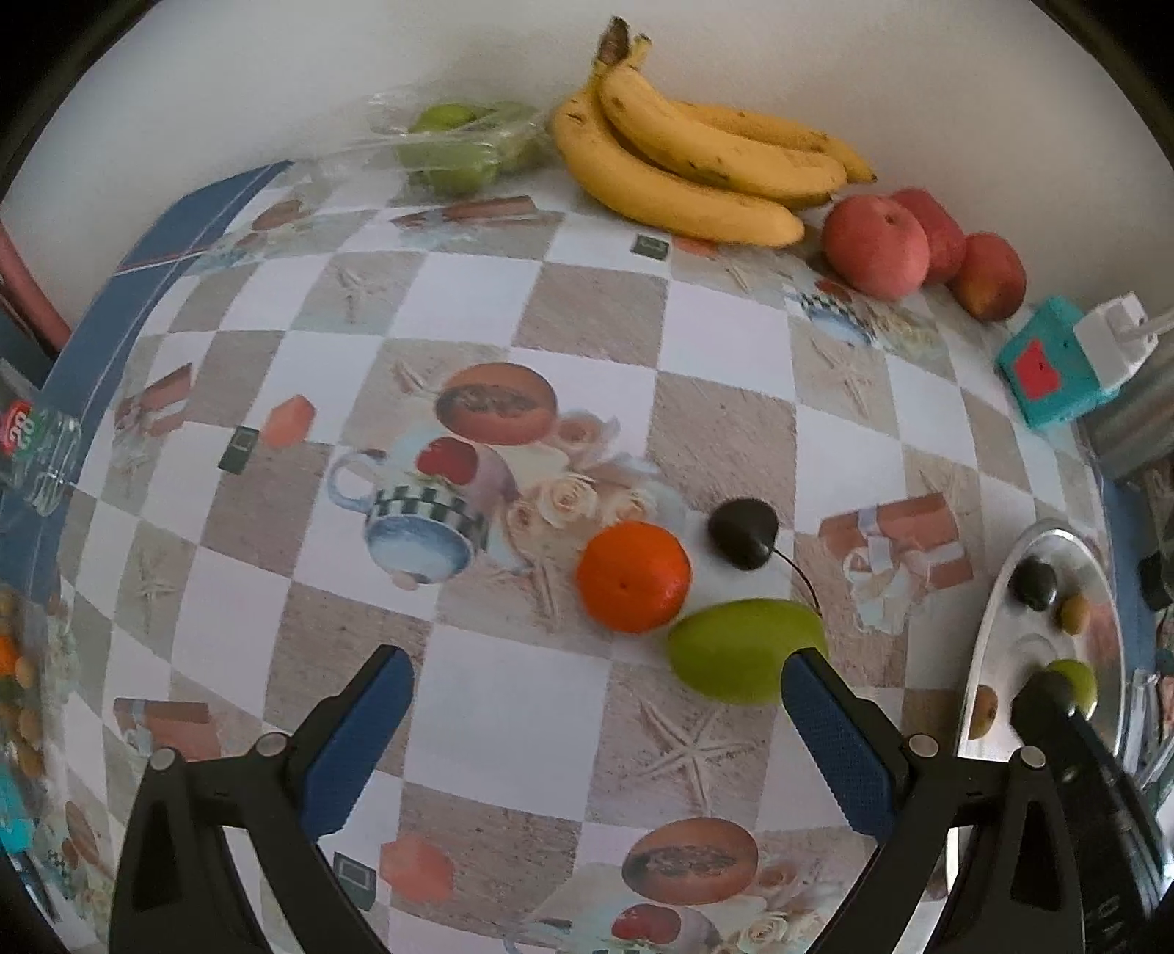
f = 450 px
> Looking at the orange located at (633, 574), how wide is it?
Maybe 3.5 cm.
> I want to know how far the green fruit located at (727, 650) is from the camera.
Around 13.0 cm.
> How much distance separates the camera from the orange located at (633, 574)?
Looks like 13.6 cm.
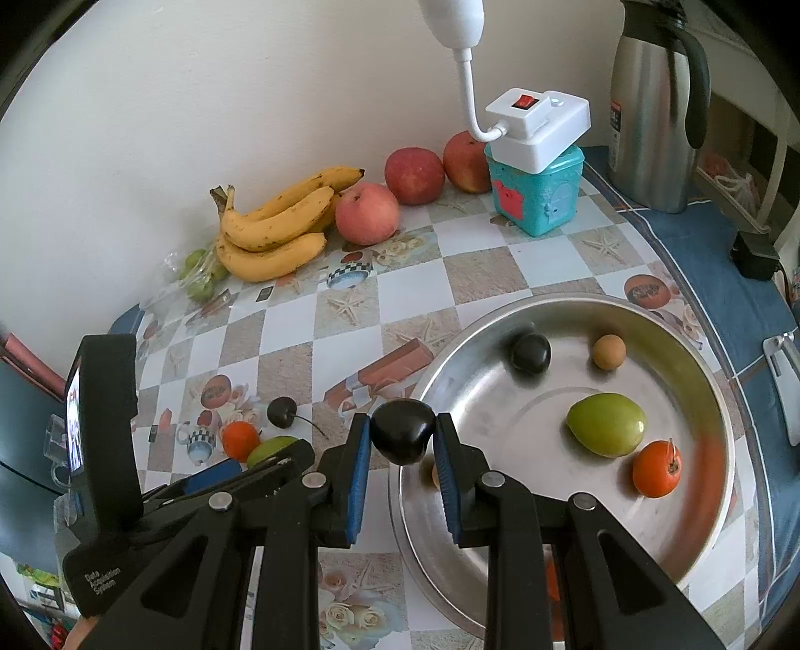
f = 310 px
> Looking at the dark cherry located at (401, 427), how wide is it?
Maybe 2.3 cm.
> I want to know how far the dark cherry located at (401, 427) is from the camera.
Around 10.9 cm.
> How much distance separates the camera from the green oval fruit located at (606, 423)?
Looks like 14.5 cm.
